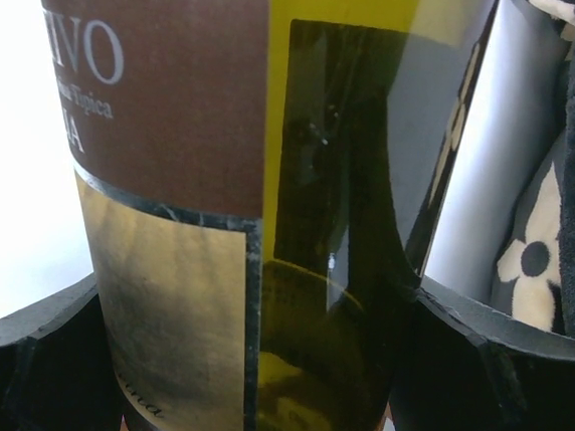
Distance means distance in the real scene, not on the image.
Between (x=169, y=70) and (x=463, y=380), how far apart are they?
7.1cm

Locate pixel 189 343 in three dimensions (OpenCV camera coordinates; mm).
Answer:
(-17, 22, 73)

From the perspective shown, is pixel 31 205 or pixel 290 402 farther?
pixel 31 205

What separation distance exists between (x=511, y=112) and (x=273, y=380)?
405 mm

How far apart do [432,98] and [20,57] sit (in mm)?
212

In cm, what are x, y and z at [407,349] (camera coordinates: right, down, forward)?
(2.8, 3.2, 10.5)

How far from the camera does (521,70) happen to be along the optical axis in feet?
1.278

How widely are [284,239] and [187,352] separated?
2.7 cm

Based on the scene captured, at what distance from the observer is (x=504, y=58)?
1.224 feet

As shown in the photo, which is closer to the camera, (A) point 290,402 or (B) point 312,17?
(B) point 312,17

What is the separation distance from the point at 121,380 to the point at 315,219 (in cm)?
6.1

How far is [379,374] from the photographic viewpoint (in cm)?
9.3

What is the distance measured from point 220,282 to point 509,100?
15.97 inches

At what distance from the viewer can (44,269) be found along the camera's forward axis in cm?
24.2

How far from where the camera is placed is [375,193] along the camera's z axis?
0.223 ft

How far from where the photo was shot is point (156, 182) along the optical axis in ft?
0.198

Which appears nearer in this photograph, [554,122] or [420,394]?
[420,394]

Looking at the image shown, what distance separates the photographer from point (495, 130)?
40.2 centimetres

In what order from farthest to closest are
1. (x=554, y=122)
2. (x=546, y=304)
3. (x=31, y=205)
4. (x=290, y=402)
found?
(x=554, y=122), (x=546, y=304), (x=31, y=205), (x=290, y=402)

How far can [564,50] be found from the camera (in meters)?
0.408

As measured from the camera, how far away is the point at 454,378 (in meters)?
0.083

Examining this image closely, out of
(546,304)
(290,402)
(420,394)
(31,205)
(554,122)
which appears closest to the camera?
(290,402)

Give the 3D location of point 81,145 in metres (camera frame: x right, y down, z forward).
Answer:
(-0.032, -0.011, 0.065)
